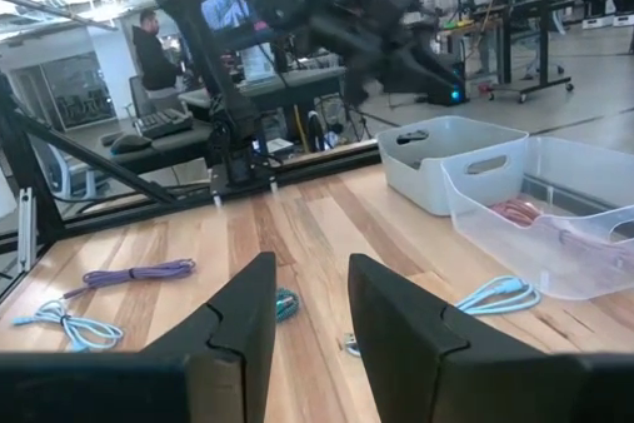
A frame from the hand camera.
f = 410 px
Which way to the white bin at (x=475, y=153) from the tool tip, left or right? right
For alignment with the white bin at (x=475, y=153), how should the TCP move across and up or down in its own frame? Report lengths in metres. right: 0.22 metres / down: 0.06 metres
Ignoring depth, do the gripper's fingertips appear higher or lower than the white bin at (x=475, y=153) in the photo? lower
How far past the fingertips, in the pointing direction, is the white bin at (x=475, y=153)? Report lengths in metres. 0.38 metres
